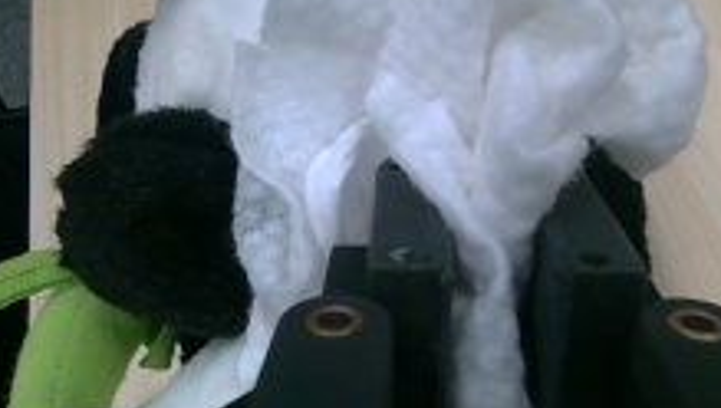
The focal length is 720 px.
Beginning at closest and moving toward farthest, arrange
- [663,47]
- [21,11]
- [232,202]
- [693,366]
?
1. [693,366]
2. [663,47]
3. [232,202]
4. [21,11]

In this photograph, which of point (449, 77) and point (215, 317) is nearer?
point (449, 77)

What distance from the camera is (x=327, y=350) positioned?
0.067 meters

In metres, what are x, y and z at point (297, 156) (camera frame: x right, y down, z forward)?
(-0.009, -0.007, 0.099)

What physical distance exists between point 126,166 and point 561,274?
74 mm

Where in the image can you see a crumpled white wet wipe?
(479, 70)

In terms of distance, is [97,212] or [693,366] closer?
[693,366]

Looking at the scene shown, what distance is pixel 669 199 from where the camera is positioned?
230 millimetres

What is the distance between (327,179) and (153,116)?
0.040 metres

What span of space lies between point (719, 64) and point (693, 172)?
46 mm

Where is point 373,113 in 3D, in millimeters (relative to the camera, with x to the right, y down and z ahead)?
(2, -12, 96)

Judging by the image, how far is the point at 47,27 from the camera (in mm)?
276

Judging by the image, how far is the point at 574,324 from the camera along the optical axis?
2.98 inches

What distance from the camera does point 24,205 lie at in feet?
1.201

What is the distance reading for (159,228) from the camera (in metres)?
0.116

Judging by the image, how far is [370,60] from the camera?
9.7 centimetres

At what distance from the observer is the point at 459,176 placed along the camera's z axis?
0.293 feet

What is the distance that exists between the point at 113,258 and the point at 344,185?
45 mm
